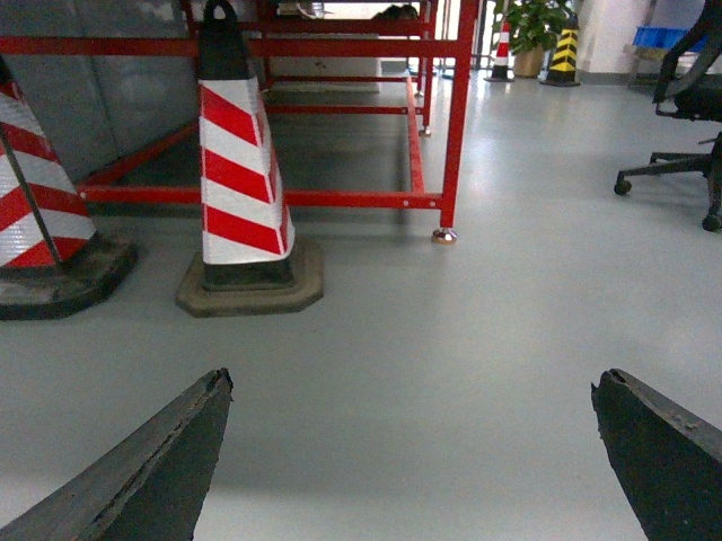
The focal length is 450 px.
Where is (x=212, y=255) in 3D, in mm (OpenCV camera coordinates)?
(-380, -59, 1093)

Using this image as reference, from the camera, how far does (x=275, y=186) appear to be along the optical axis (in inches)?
43.58

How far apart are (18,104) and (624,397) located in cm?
131.1

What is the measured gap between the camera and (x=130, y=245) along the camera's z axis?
1286 millimetres

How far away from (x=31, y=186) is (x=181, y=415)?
3.988 feet

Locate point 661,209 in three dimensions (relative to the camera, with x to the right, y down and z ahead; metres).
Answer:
(1.101, -0.267, 1.694)

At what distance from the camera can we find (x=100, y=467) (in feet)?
0.24

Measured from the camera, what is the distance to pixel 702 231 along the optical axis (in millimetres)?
1526

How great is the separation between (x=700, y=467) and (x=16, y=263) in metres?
1.35

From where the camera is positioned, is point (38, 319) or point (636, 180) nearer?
point (38, 319)

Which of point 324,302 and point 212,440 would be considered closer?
point 212,440

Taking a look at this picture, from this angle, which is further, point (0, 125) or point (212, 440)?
point (0, 125)

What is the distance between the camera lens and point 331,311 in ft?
3.64

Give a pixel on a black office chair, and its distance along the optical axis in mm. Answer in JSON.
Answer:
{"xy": [688, 100], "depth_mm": 1536}

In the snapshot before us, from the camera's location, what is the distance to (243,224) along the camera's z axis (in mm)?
1073

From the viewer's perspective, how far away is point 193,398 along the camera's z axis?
0.290ft

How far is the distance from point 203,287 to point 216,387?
111.2cm

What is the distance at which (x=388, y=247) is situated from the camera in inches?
55.50
